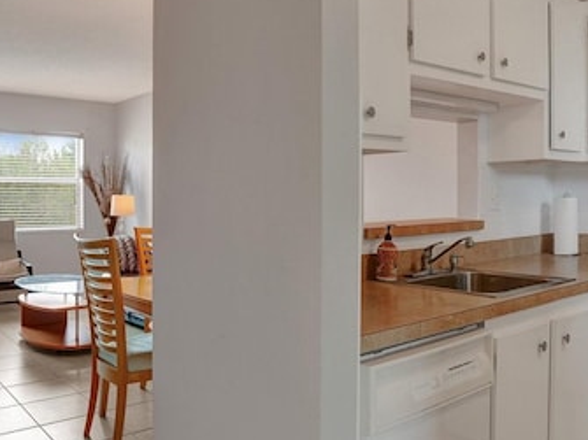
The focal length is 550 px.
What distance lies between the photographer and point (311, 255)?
1.22 m

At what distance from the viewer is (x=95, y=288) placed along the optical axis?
2.68 meters

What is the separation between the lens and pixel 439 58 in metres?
2.05

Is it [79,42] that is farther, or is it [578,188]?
[79,42]

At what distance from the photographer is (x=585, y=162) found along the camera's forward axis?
305 cm

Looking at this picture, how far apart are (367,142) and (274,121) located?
0.57m

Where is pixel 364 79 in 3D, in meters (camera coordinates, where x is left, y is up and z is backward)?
(-0.21, 0.44, -1.76)

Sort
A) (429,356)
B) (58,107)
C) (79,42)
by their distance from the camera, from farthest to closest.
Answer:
1. (58,107)
2. (79,42)
3. (429,356)

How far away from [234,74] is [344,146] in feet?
1.25

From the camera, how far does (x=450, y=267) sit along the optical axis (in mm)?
2602

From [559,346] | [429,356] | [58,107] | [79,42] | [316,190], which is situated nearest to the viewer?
[316,190]

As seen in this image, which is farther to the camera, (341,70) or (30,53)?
(30,53)

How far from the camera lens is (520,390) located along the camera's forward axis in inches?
75.1

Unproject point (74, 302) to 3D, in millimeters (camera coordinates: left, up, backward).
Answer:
(1973, -736, -4736)

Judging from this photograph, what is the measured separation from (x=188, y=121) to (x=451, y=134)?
5.75ft

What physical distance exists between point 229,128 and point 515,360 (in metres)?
1.19

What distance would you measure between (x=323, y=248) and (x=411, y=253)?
51.8 inches

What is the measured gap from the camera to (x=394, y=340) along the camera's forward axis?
142cm

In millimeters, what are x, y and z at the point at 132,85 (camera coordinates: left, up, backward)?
(1831, 1525, -5950)

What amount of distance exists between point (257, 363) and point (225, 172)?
495 mm

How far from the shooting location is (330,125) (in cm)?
121

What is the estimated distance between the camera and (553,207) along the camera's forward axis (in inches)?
130
